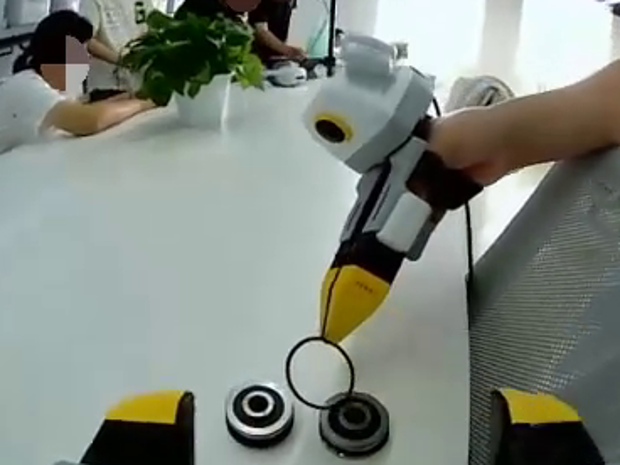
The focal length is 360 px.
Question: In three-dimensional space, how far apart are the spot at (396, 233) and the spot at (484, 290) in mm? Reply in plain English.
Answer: Straight-line distance, the spot at (396, 233) to the spot at (484, 290): 178 mm.

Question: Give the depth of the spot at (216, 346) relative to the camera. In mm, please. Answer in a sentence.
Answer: The camera depth at the spot at (216, 346) is 261 mm.

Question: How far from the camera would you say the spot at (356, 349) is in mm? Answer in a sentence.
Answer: The depth of the spot at (356, 349) is 261 mm.

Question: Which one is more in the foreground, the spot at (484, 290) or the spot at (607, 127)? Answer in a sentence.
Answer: Weighing the spot at (484, 290) against the spot at (607, 127) for camera distance, the nearer is the spot at (607, 127).

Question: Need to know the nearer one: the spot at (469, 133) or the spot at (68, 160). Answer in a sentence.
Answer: Of the spot at (469, 133) and the spot at (68, 160), the shallower in depth is the spot at (469, 133).

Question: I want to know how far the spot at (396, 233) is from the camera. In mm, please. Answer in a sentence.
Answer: Measured from the camera, the spot at (396, 233) is 195 mm away.

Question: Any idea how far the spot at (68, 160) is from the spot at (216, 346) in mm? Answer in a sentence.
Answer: A string stretched from the spot at (68, 160) to the spot at (216, 346) would measure 655 mm.

